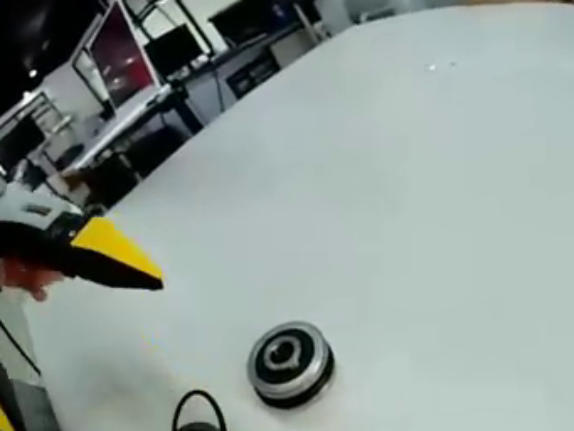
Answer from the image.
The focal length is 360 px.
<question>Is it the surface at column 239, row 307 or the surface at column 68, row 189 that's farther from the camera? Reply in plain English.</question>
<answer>Checking the surface at column 239, row 307 against the surface at column 68, row 189, the farther from the camera turns out to be the surface at column 68, row 189.</answer>
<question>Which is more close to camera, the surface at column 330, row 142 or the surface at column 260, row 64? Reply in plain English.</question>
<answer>The surface at column 330, row 142 and the surface at column 260, row 64 differ in depth, and the closer of them is the surface at column 330, row 142.</answer>
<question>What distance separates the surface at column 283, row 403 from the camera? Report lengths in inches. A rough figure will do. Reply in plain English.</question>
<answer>Seen from the camera, the surface at column 283, row 403 lies at a depth of 6 inches.</answer>
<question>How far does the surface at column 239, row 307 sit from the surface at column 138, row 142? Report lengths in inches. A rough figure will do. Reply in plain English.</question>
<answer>The segment joining the surface at column 138, row 142 and the surface at column 239, row 307 has a length of 105 inches.</answer>
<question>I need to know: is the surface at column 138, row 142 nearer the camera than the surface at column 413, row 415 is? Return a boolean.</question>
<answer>false</answer>
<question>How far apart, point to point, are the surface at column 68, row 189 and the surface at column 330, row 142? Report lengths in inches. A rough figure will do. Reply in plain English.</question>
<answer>Between the surface at column 68, row 189 and the surface at column 330, row 142, the distance is 162 inches.</answer>
